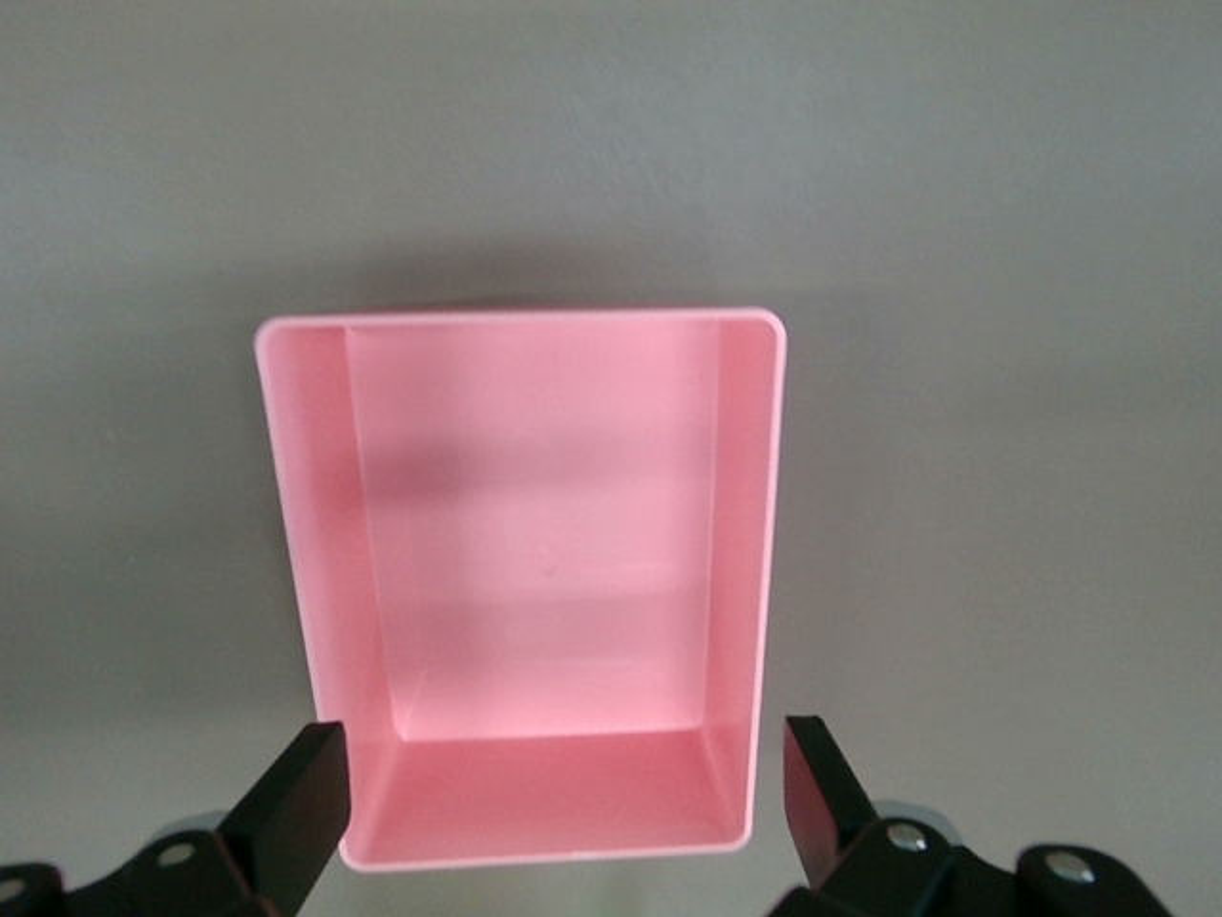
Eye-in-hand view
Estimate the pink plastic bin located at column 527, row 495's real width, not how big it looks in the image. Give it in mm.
I'd say 242 millimetres.
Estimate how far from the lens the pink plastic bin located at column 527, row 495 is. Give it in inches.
I'd say 18.3 inches.
